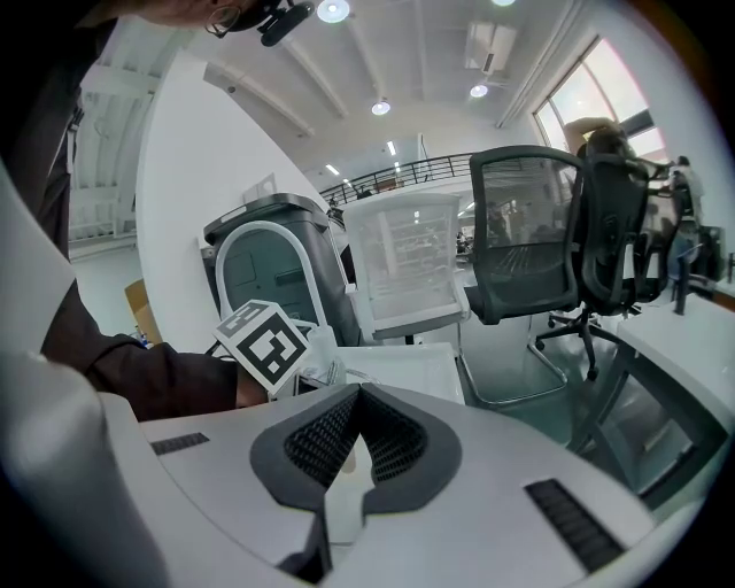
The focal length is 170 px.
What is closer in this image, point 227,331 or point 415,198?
point 227,331

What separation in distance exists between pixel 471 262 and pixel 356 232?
1.480ft

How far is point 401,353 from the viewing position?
0.374 meters

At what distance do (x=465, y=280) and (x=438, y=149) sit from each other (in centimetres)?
604.5

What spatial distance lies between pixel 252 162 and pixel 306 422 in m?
2.886

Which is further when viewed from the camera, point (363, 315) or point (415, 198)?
point (363, 315)

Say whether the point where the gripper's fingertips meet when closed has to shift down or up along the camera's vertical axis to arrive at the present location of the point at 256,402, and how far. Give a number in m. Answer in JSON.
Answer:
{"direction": "down", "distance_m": 0.050}

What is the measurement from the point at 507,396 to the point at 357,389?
3.183 ft

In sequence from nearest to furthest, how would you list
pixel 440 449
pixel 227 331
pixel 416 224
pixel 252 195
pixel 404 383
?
1. pixel 440 449
2. pixel 227 331
3. pixel 404 383
4. pixel 416 224
5. pixel 252 195

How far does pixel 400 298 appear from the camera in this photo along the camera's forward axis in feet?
2.417

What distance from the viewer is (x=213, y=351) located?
14.8 cm

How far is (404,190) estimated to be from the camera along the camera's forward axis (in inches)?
190.25

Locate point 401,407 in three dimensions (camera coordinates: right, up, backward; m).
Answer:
(0.019, -0.053, -0.076)

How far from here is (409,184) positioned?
479.1 cm

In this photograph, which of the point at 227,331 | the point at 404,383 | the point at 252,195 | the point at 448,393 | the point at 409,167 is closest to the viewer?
the point at 227,331

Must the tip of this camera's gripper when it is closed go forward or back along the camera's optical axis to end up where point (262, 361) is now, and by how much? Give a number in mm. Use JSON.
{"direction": "forward", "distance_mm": 36}

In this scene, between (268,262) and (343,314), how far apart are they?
1.346 ft

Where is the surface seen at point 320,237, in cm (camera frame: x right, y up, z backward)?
(-18.5, 27.8, -74.3)

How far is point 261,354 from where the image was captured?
144 mm

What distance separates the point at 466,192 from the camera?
4.457 m

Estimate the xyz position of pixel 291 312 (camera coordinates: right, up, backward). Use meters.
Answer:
(-0.294, -0.058, -0.687)

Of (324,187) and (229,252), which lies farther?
(324,187)

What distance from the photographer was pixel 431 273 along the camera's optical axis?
0.724 metres

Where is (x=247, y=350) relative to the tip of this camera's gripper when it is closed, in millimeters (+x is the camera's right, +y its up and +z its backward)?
(-96, 6, -29)

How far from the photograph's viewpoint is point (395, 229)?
61.0cm

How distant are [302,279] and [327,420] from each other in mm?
640

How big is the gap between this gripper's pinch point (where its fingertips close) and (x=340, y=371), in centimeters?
17.1
